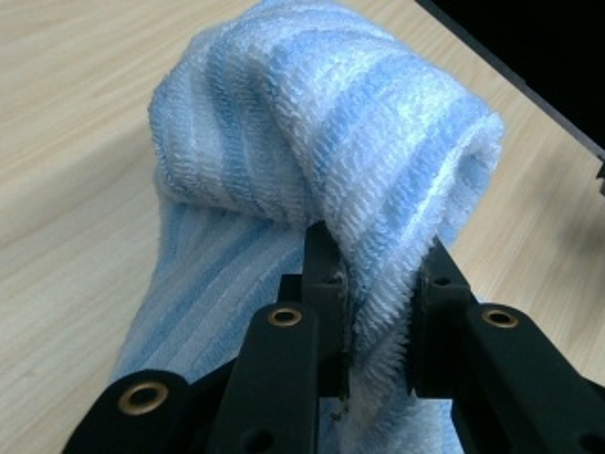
Operator: What is the true 3D distance from the towel at (328, 171) to pixel (72, 33)? A rough figure will do. Reply in plain English.
Robot: Between the towel at (328, 171) and pixel (72, 33), the distance is 28 centimetres.
Operator: From where the camera sits, does the towel at (328, 171) lie nearer than pixel (140, 220)?
Robot: yep
Operator: Is pixel (97, 222) set back farther from the camera than pixel (72, 33)?
Robot: nope
Operator: Depth of pixel (390, 146) from the viewer? A rough figure will do. Reply in plain English.
Robot: The image puts pixel (390, 146) at a depth of 9 centimetres.
Operator: Report the depth value at pixel (490, 99). A rough figure will do. Reply in plain English.
Robot: Measured from the camera, pixel (490, 99) is 38 centimetres away.
Operator: How much farther from the viewer is pixel (99, 19) than pixel (271, 314)? A rough figure will do. Reply in plain English.
Robot: How much farther pixel (99, 19) is than pixel (271, 314) from the camera: 22 centimetres.
